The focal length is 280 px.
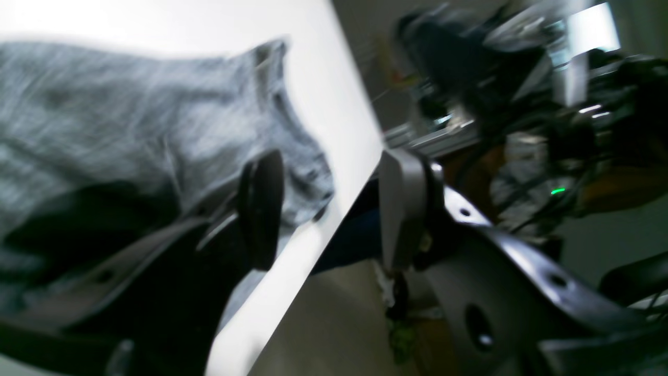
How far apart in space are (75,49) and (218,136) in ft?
0.323

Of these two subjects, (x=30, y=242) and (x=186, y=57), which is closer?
(x=30, y=242)

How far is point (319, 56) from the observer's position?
50.1cm

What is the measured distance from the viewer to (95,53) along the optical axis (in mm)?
183

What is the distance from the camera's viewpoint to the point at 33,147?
0.471ft

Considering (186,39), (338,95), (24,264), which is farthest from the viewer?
(338,95)

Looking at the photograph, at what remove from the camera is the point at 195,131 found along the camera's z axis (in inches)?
8.57

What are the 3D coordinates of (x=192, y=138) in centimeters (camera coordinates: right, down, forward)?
(-11.1, -4.0, 21.3)

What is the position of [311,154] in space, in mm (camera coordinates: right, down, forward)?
(-36, -46, 364)

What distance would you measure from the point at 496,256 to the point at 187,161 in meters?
0.206

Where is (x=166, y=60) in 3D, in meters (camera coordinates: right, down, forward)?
(-0.138, -0.104, 0.224)

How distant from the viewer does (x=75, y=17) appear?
180 millimetres

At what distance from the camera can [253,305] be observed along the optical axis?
0.774ft

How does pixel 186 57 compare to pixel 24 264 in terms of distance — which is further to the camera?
pixel 186 57

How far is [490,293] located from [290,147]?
0.292m

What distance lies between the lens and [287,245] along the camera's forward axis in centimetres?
29.2

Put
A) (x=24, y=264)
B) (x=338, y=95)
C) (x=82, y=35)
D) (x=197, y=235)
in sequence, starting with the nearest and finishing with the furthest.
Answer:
1. (x=197, y=235)
2. (x=24, y=264)
3. (x=82, y=35)
4. (x=338, y=95)

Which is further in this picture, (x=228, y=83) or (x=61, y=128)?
(x=228, y=83)

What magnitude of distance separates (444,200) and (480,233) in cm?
1.6

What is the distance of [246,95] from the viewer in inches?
11.26

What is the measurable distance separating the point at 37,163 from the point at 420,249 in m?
0.190

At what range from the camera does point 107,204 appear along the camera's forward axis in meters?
0.158

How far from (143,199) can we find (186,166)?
3.9cm
